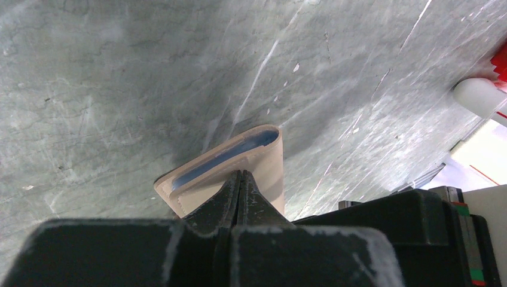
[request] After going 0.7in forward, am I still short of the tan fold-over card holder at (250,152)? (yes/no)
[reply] No
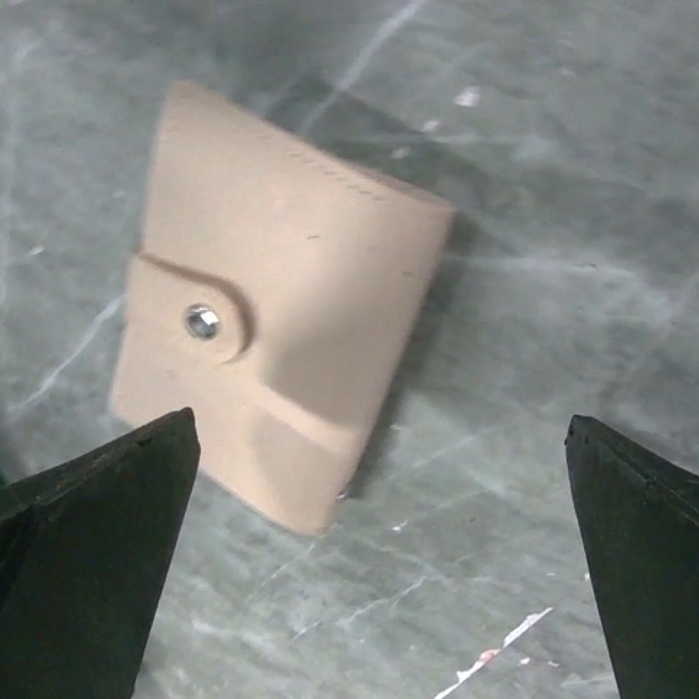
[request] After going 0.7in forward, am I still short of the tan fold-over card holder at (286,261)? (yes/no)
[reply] Yes
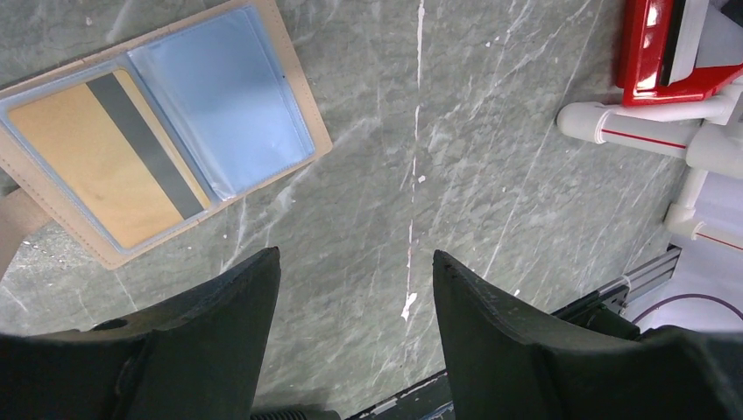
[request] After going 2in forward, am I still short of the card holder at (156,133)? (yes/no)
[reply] Yes
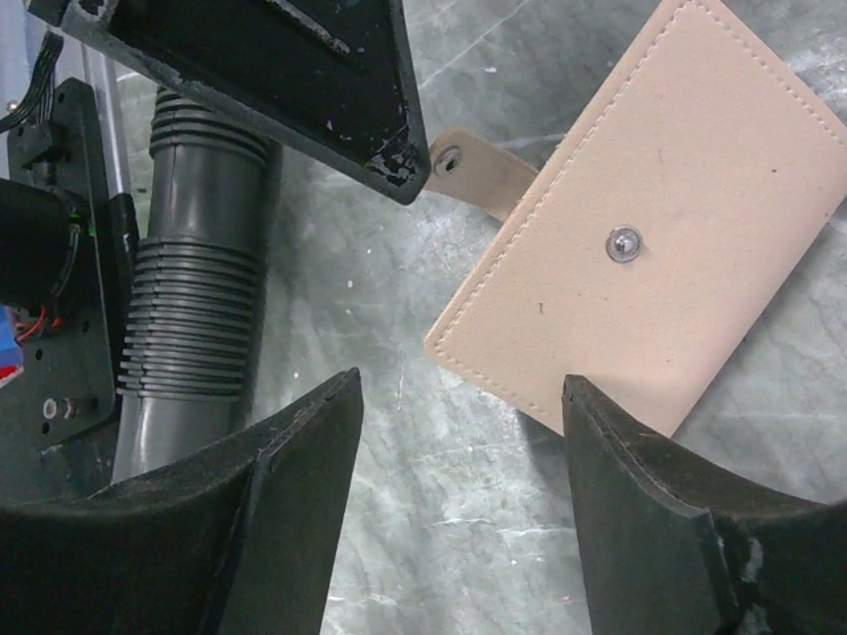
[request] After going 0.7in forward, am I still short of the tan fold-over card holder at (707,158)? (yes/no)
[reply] Yes
